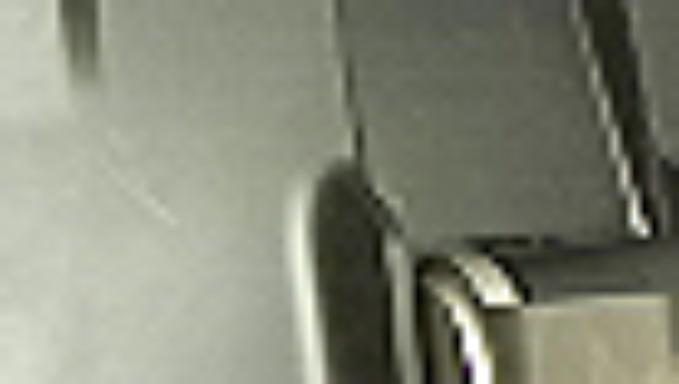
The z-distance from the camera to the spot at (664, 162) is fifty-two centimetres.
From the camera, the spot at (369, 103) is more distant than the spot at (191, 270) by nine centimetres.
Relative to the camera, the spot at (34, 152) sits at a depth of forty-two centimetres.
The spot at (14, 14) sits forty-three centimetres from the camera.
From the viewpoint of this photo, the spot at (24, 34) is forty-three centimetres away.
